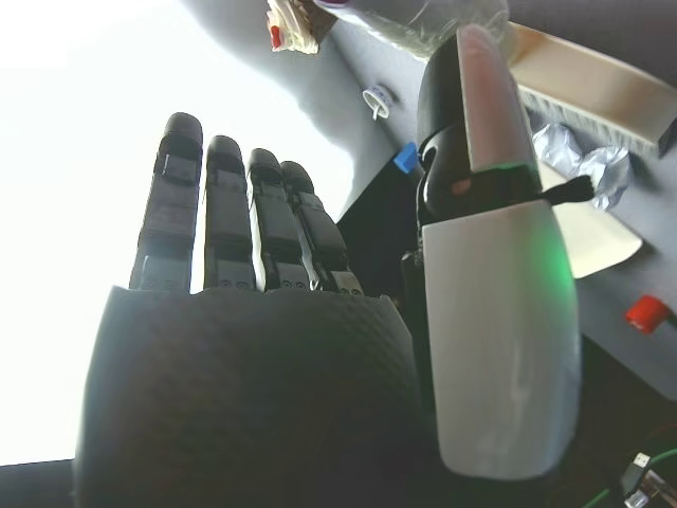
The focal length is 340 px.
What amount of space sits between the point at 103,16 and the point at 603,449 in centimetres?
98.0

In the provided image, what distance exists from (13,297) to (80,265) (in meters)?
0.07

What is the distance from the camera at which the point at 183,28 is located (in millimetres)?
296

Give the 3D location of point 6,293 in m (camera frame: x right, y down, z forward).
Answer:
(-0.321, 0.020, 0.305)

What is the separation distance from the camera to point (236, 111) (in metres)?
0.36

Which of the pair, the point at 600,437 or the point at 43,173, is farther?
the point at 600,437

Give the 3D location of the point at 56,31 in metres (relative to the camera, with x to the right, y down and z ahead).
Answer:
(-0.225, -0.191, 0.247)

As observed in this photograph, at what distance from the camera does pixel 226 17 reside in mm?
310

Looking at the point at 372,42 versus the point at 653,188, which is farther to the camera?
the point at 372,42

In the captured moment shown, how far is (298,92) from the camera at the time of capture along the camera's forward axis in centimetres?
39.3

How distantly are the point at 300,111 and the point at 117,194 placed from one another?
22.5cm

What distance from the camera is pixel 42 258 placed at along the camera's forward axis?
12.29 inches

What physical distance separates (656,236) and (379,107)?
1.023 ft

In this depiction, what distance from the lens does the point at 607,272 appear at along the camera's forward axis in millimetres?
370

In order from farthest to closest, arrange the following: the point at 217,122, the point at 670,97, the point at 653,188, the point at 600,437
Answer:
the point at 600,437
the point at 217,122
the point at 653,188
the point at 670,97

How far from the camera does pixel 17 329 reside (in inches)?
12.72

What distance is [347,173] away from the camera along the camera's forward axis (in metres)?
0.50

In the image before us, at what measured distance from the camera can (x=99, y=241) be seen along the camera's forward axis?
0.34 m

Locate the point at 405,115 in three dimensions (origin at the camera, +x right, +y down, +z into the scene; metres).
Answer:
(0.081, -0.194, 0.413)

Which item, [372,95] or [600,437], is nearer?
[372,95]

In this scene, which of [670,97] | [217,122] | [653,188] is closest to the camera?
[670,97]

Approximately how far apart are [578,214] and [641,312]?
0.14 m

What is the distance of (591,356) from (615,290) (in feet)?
1.16
